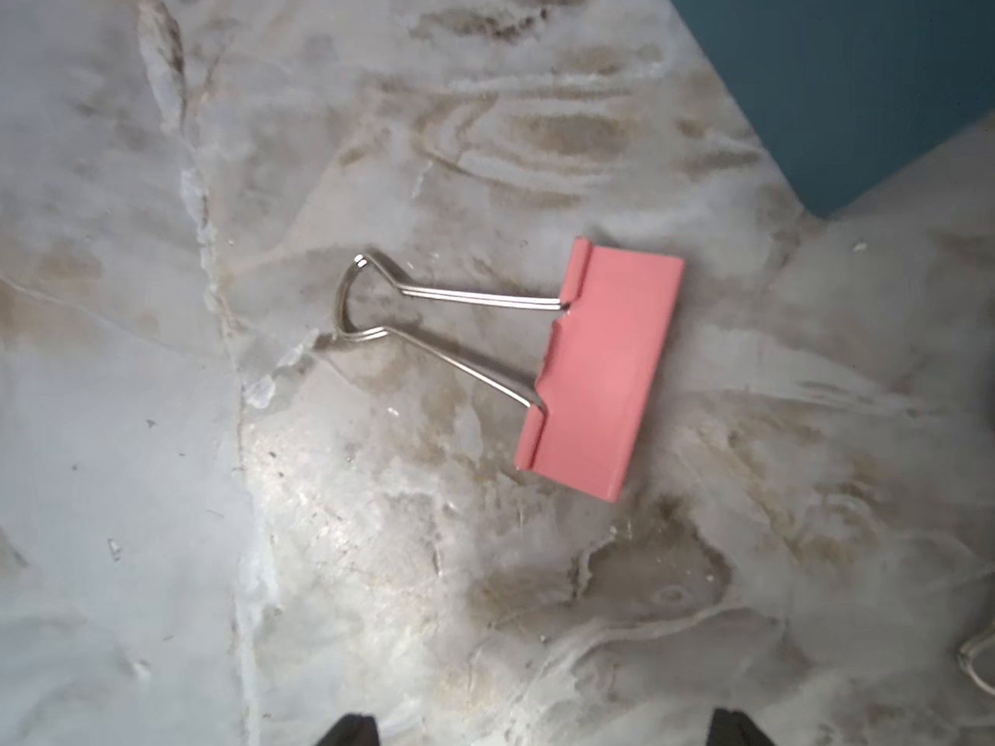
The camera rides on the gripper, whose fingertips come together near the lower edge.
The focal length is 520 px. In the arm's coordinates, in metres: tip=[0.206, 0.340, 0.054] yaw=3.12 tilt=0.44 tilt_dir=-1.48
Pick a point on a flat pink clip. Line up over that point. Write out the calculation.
Flat pink clip: pixel (598, 369)
Spot straight below the gripper: (557, 650)
Error right in the image ~ 0.010 m
Error up in the image ~ 0.066 m
Image right, in the arm's axes = (cos(yaw), sin(yaw)) = (cos(3.12), sin(3.12)) = (-1.000, 0.022)
Image up, in the arm's axes = (-sin(yaw), cos(yaw)) = (-0.022, -1.000)
Move = error right * image right + error up * image up = 0.010 * (-1.000, 0.022) + 0.066 * (-0.022, -1.000) = (-0.011, -0.066) m
Goal = tip + move = (0.206, 0.340) + (-0.011, -0.066) = (0.195, 0.274) m
Distance to move = sqrt((-0.011)**2 + (-0.066)**2) = 0.067 m
Lined up before moving (within 0.02 m)? 0.067 >= 0.02, so no
